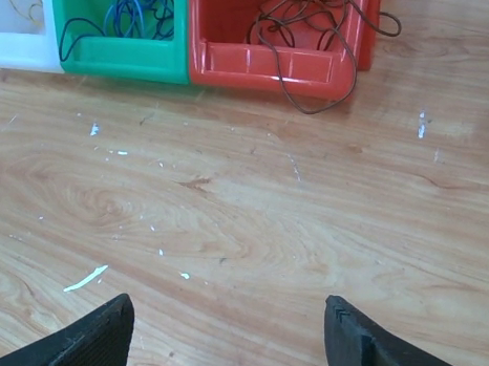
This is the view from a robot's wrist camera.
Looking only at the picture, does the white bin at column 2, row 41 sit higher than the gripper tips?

Yes.

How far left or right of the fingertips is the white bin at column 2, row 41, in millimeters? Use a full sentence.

The left-right offset of the white bin at column 2, row 41 with respect to the end effector is 209 millimeters to the left.

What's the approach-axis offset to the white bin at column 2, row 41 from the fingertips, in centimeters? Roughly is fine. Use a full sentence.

Looking down the gripper's axis, the fingertips are behind the white bin at column 2, row 41 by 31 centimeters.

